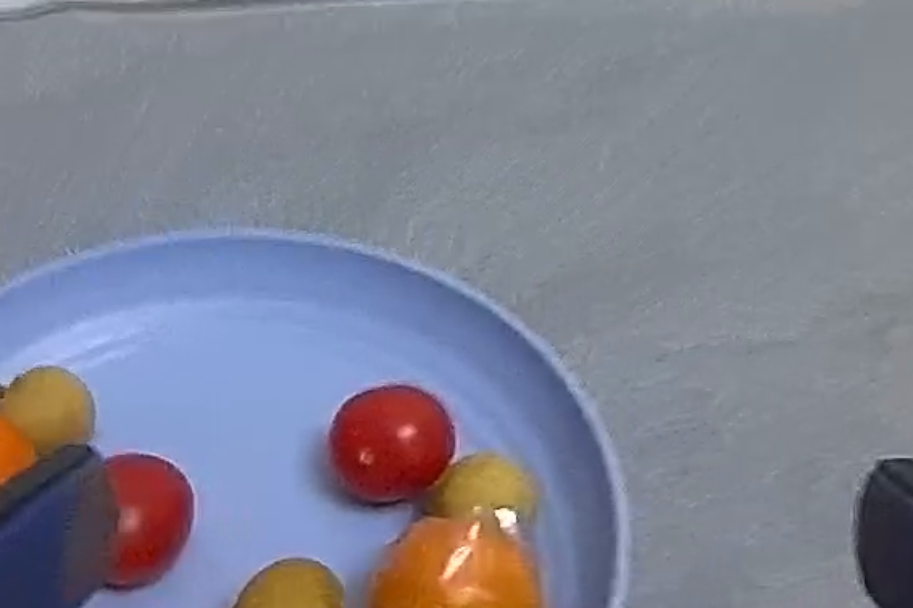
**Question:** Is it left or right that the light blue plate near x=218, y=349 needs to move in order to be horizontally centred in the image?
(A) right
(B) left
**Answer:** A

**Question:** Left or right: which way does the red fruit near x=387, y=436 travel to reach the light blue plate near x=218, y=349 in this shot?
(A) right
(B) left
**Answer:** B

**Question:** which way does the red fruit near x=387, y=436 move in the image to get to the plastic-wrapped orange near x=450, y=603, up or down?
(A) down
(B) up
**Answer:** A

